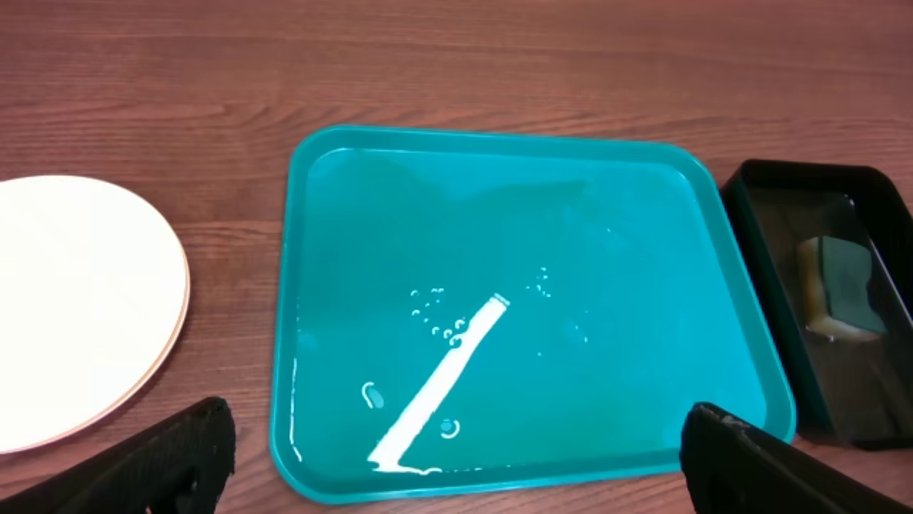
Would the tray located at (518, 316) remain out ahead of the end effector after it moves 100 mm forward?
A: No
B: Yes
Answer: B
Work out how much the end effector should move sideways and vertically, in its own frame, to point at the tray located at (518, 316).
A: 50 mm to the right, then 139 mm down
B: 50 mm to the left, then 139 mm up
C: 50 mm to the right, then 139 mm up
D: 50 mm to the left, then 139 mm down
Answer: A
